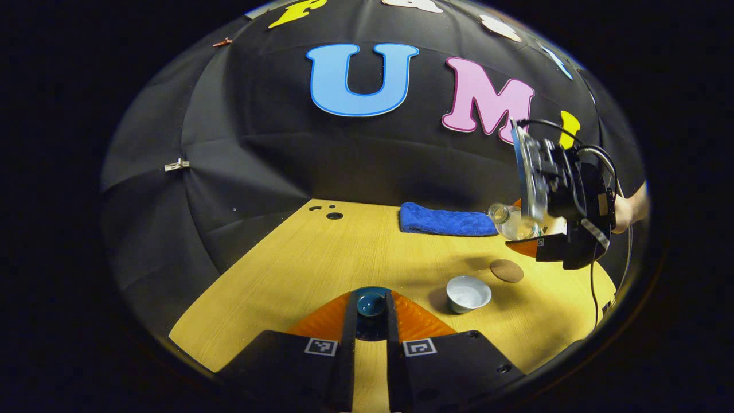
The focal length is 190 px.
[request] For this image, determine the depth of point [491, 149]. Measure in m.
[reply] 0.474m.
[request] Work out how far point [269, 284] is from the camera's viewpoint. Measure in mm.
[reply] 283mm.
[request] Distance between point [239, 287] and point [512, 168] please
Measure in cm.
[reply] 86.8cm.
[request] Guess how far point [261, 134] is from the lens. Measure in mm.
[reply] 508mm.
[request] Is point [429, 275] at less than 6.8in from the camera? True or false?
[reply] False.
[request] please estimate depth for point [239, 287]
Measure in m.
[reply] 0.257m.
